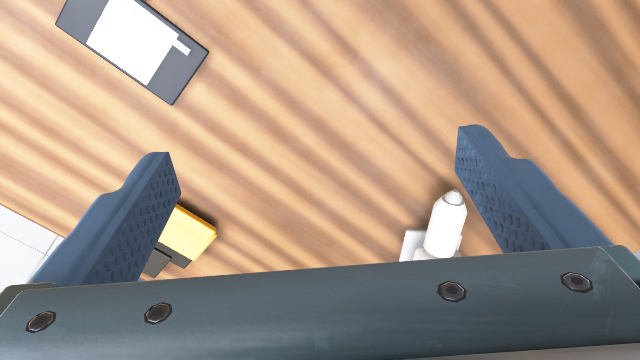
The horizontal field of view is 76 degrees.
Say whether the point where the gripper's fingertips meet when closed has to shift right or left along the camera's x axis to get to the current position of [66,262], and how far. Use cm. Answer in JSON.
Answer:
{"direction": "left", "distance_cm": 6.2}

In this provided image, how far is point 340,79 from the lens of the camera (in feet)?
1.20

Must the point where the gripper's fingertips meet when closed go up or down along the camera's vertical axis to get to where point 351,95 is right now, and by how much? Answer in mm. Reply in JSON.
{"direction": "up", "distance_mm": 69}

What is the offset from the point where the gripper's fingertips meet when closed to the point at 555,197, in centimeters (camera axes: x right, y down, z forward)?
(6.6, 1.2, -5.2)

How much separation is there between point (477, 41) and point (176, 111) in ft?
0.90

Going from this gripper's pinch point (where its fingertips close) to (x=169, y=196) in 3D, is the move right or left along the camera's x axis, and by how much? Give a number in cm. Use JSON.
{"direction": "left", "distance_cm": 5.5}

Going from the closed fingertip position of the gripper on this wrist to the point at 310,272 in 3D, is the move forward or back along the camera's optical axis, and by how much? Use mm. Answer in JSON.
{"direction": "back", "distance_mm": 87}

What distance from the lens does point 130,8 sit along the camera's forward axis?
33.1cm

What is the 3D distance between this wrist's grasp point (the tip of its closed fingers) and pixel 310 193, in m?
0.26

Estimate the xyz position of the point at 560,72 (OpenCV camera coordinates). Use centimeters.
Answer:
(21.1, -9.4, 36.3)

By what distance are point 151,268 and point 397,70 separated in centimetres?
33.9

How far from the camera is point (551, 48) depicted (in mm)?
353

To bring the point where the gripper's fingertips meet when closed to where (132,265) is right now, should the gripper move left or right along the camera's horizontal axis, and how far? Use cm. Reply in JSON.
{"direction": "left", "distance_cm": 5.4}

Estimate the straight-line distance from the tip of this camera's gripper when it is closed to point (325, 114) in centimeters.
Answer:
22.6

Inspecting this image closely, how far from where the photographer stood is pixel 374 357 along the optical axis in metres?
0.06

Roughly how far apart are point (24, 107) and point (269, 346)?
0.42 meters

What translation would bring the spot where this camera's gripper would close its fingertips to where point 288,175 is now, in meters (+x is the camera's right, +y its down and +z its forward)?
(-0.029, 0.003, 0.252)

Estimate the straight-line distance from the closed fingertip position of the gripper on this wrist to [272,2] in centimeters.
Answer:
22.1

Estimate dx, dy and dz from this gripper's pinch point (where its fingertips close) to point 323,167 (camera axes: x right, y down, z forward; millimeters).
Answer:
(6, -5, 247)

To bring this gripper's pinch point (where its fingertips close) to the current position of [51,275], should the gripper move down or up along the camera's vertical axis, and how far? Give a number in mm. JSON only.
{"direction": "down", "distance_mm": 31}
